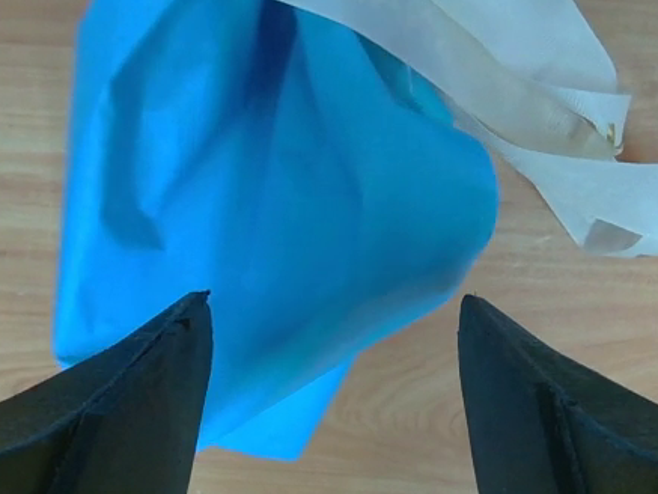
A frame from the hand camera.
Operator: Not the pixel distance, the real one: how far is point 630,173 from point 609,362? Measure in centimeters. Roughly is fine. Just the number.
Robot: 10
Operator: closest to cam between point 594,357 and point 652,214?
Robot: point 652,214
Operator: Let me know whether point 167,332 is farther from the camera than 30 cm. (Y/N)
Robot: N.
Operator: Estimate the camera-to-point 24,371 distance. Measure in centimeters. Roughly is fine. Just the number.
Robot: 25
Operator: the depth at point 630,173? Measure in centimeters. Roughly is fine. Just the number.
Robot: 16
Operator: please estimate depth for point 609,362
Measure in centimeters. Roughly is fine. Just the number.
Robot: 24
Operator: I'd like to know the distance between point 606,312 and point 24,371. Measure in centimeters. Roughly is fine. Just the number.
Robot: 22
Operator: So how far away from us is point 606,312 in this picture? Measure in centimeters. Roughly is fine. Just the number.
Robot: 23
